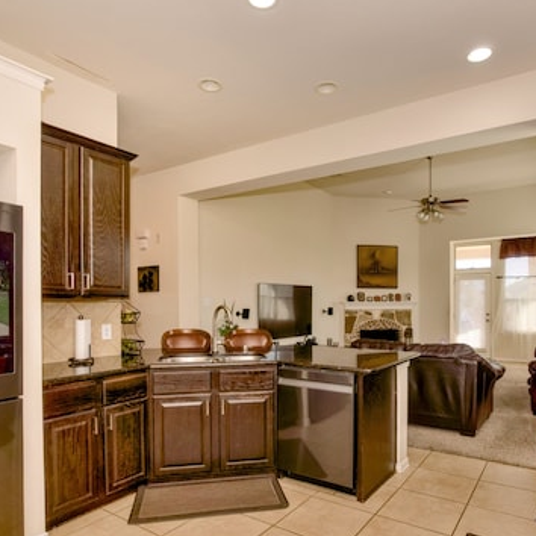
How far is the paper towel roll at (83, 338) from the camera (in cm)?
296.5
